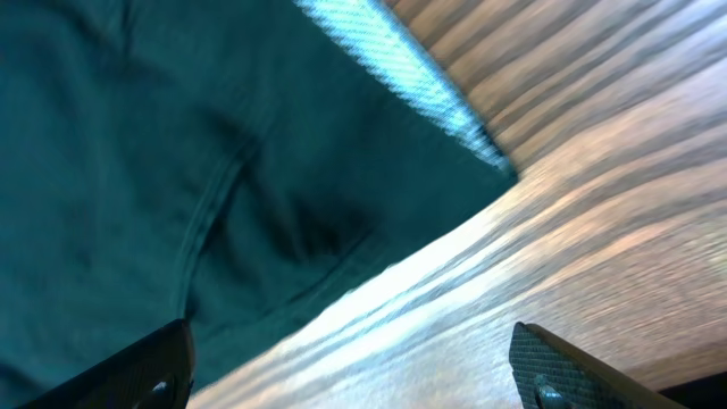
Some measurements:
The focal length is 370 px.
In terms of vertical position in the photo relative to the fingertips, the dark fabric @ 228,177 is further up.
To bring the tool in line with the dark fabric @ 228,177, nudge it left.
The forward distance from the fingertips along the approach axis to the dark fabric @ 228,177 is 1.9 inches.
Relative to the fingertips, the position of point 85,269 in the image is higher.
